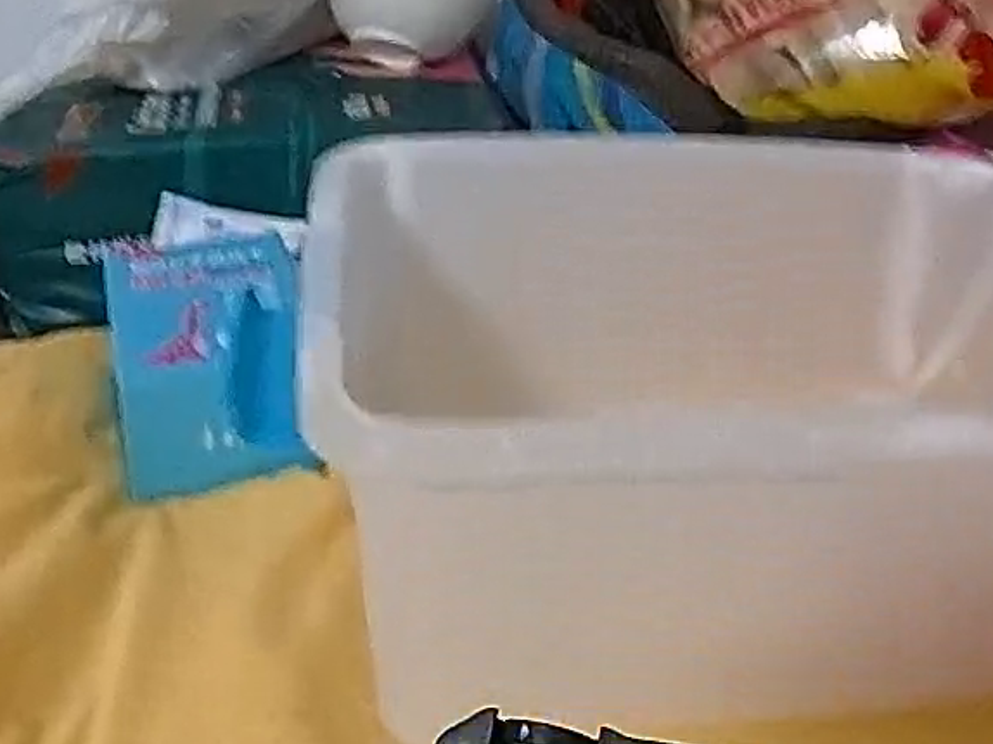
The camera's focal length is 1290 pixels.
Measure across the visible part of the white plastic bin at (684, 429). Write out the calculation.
Actual size ≈ 20.8 cm
Edges: (741, 141), (782, 714)
Size in the image = √((782 − 741)² + (714 − 141)²) = 574 px
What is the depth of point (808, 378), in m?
0.528
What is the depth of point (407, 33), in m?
0.632
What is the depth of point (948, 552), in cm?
38.4
